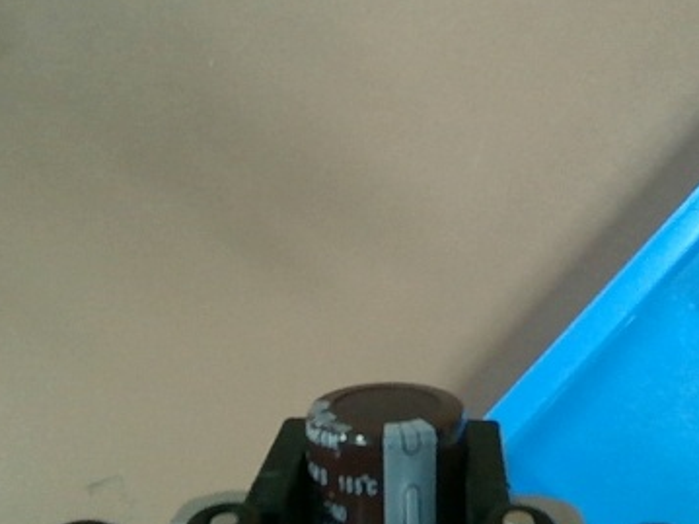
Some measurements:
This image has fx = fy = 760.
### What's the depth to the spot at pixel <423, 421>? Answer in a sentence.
It's about 13.3 cm away.

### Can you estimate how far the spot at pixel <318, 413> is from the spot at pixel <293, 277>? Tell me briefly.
About 20.7 cm apart.

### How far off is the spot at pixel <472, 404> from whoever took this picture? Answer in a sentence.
The depth is 33.7 cm.

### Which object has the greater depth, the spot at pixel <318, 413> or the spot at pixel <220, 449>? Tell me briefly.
Farther: the spot at pixel <220, 449>

